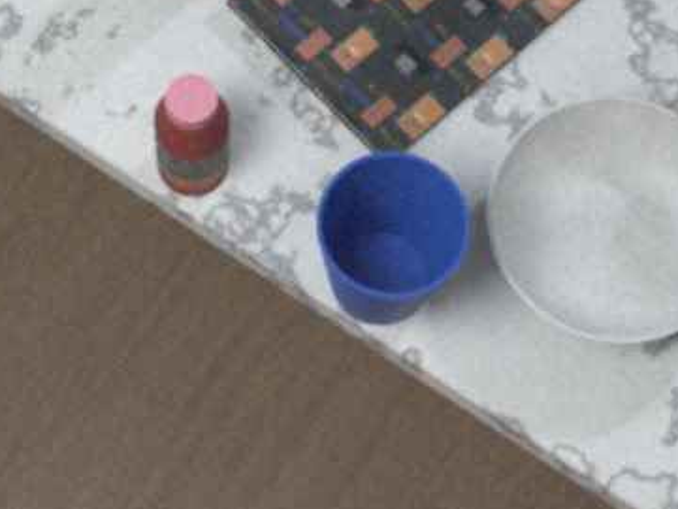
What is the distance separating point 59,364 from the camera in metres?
2.021

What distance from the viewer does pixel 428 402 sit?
203.0 cm

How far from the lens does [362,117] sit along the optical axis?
1.315 meters

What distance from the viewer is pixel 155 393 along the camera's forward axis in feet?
6.622

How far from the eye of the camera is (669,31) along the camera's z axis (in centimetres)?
135.7

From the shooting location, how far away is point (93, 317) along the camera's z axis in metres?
2.037

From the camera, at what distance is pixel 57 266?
2.050 m
